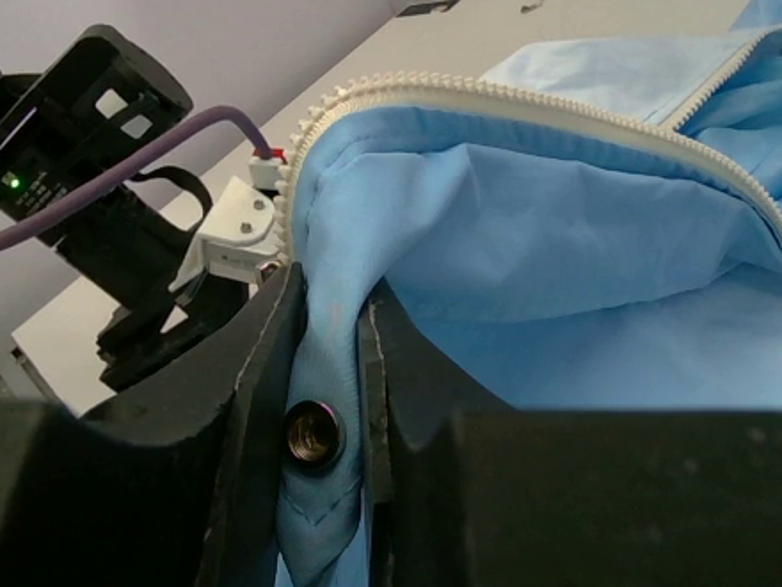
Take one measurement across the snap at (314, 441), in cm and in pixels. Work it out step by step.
True size ≈ 1.0 cm
Edge pixels: (314, 401), (314, 472)
Apparent size = 472 − 401 = 71 px
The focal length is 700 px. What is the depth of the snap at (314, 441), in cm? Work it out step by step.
Depth = focal length × true size / apparent size = 700 × 1.0 / 71 = 9.9 cm
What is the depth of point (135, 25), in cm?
83.8
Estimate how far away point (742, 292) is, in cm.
30.3
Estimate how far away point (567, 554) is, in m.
0.03
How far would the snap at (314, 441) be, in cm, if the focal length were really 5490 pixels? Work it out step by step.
Depth = focal length × true size / apparent size = 5490 × 1.0 / 71 = 77.3 cm
